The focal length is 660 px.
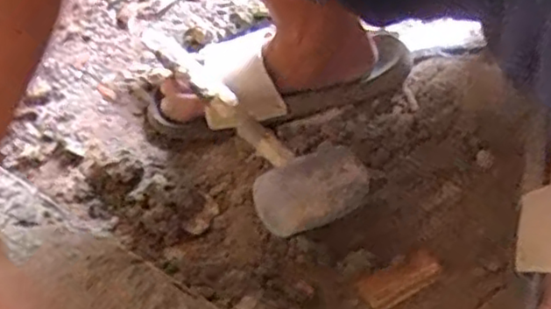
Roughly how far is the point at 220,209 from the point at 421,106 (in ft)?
0.76

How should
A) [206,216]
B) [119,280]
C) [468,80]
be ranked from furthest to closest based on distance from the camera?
[468,80] → [206,216] → [119,280]

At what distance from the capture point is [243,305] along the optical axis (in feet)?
1.69

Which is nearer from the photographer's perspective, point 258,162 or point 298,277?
point 298,277

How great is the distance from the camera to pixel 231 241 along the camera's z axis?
58.5cm

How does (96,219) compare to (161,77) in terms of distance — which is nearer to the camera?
(96,219)

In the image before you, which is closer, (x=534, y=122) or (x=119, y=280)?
(x=119, y=280)

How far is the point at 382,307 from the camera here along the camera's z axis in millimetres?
521

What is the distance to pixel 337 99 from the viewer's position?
0.69 metres

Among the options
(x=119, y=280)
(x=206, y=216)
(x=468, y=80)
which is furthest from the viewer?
(x=468, y=80)

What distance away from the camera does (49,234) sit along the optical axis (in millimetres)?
578

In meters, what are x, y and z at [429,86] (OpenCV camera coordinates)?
(0.158, -0.070, 0.689)

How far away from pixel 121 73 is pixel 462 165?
378 mm

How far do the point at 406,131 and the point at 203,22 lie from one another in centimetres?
28.7

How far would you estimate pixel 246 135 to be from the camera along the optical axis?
2.012 ft

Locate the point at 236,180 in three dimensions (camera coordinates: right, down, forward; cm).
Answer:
(-3.7, 2.5, 63.6)

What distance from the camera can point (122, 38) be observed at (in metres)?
0.78

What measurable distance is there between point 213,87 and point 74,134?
0.506 ft

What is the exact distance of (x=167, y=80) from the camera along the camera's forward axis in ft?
2.31

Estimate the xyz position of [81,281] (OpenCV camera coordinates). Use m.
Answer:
(-0.158, 0.103, 0.535)

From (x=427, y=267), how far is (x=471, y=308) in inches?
1.84

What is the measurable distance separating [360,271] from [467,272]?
85 mm

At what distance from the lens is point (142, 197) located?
0.61 metres
